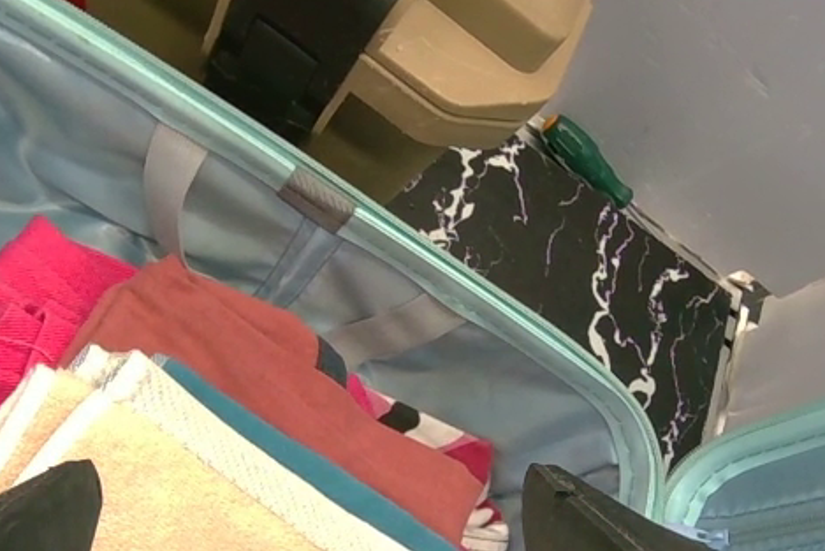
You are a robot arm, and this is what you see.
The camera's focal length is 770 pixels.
> After mirroring the image left-to-right, is the towel located at (164, 315) on the left or right side?
(A) right
(B) left
(A) right
> Which side of centre would the pink cloth located at (4, 330) appear on in a copy of this photo wrongly mirrored left-to-right twice, right or left?
(A) right
(B) left
(B) left
